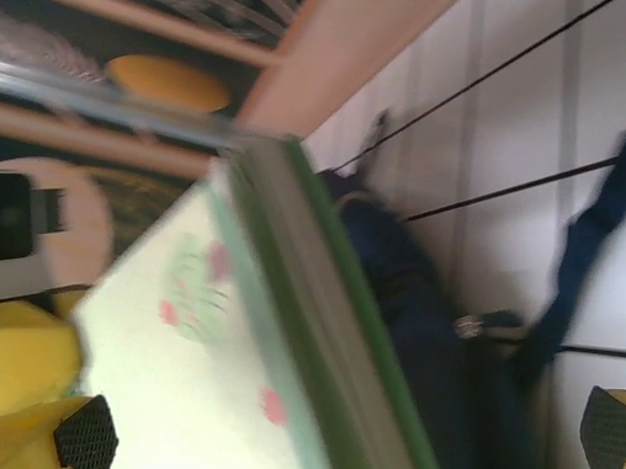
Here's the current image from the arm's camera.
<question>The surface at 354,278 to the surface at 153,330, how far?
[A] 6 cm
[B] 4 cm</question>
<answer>[A] 6 cm</answer>
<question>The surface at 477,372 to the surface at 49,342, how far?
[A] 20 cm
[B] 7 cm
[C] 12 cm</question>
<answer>[A] 20 cm</answer>
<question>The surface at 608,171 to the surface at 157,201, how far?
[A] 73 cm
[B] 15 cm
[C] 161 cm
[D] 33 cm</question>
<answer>[A] 73 cm</answer>
